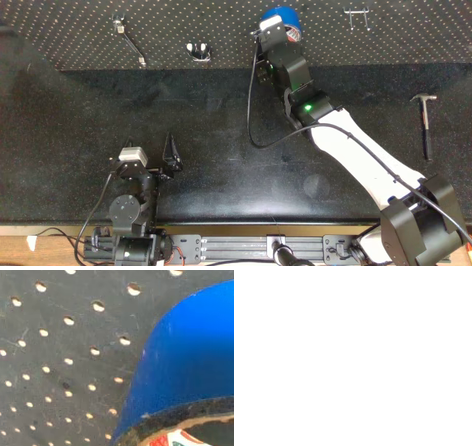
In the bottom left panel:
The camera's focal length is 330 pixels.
Query: Pick the nearer of the surface at 133,292 and the surface at 196,441.
A) the surface at 133,292
B) the surface at 196,441
Result: A
Query: Pick the nearer of the surface at 166,286 and the pegboard at 16,278.
A) the surface at 166,286
B) the pegboard at 16,278
Result: A
Query: Pick the nearer of the surface at 191,274 and the surface at 53,280.
A) the surface at 191,274
B) the surface at 53,280
Result: A
Query: Where along the depth axis is the surface at 145,275, counting from the camera?
A) 12.5 centimeters
B) 20.5 centimeters
Result: A
Query: In this picture, how far from the camera is the surface at 76,285?
A) 30.3 centimeters
B) 14.2 centimeters
Result: B
